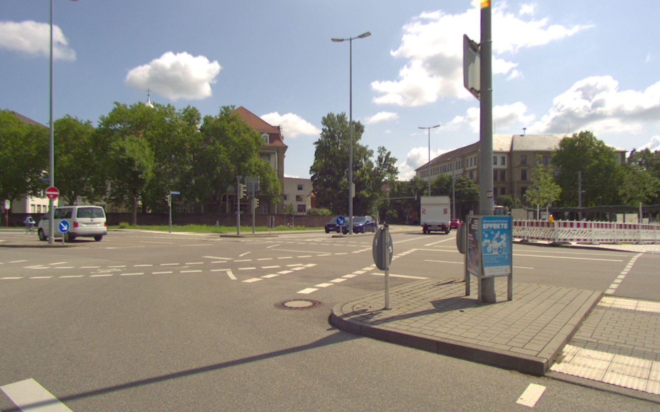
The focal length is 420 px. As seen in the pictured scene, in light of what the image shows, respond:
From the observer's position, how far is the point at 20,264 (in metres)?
13.4

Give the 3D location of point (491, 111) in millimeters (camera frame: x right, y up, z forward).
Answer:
(2352, 1342, 6141)

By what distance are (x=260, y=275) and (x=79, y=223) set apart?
52.8ft

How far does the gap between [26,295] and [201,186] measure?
5429cm

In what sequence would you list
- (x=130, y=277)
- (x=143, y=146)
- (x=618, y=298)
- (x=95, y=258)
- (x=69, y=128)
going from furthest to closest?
(x=69, y=128) > (x=143, y=146) > (x=95, y=258) > (x=130, y=277) > (x=618, y=298)

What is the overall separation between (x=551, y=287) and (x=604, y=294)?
81 centimetres

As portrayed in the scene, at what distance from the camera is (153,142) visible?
193 feet

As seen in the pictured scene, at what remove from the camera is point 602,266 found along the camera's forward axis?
11307 mm

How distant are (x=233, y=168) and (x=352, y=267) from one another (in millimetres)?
55341

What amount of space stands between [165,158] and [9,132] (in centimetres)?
2534

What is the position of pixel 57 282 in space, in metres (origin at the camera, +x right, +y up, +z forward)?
(-6.25, -1.71, 9.35)

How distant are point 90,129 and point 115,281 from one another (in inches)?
2457

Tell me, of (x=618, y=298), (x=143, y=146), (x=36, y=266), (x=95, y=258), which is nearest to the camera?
(x=618, y=298)

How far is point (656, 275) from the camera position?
31.6 feet

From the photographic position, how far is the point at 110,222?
22.5 m

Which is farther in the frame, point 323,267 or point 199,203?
point 199,203

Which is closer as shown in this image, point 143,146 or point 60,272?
point 60,272

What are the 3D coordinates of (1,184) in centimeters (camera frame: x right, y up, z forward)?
(-4687, 293, 5808)

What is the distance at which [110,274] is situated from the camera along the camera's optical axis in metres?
10.6

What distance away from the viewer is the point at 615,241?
2087cm

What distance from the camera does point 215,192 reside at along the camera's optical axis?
221ft

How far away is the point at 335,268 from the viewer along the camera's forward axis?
458 inches

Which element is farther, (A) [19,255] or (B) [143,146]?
(B) [143,146]
